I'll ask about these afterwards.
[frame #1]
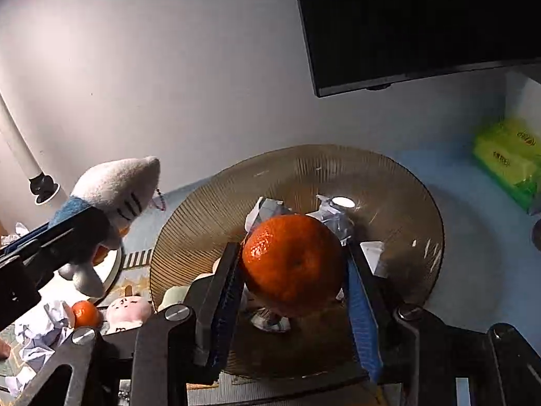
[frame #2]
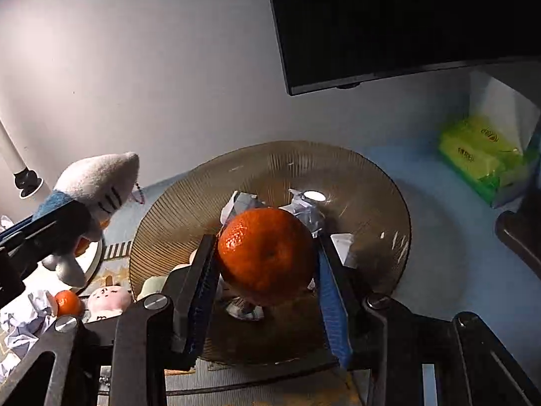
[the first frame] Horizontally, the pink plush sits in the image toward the left.
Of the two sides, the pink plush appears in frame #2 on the left.
